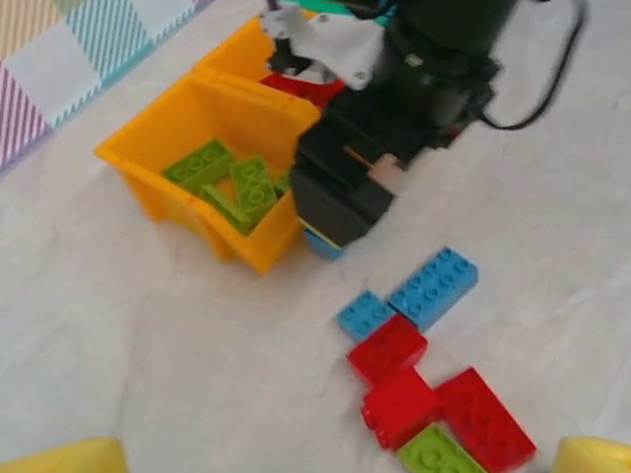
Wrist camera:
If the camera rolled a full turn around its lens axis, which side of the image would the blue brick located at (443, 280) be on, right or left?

Right.

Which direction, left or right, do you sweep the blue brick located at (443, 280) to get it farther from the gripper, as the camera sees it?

Right.

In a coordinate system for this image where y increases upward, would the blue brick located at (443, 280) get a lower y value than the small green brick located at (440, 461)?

No.

